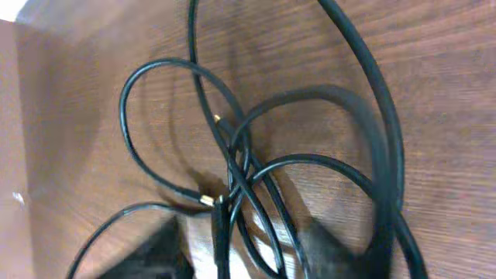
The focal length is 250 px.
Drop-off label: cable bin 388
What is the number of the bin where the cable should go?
The cable should go in bin 388.

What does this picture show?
A close-up of tangled thin dark cables, some with metal-tipped ends, lying on a brown wood-grain surface, with blurry dark shapes along the bottom edge.

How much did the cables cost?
I can't tell the price from the photo.

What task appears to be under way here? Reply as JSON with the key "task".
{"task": "possibly picking up or untangling cables"}

tcp to the gold-tipped plug at 206,199 along the approach axis, how far
I need it in centimetres.
roughly 9.8 cm

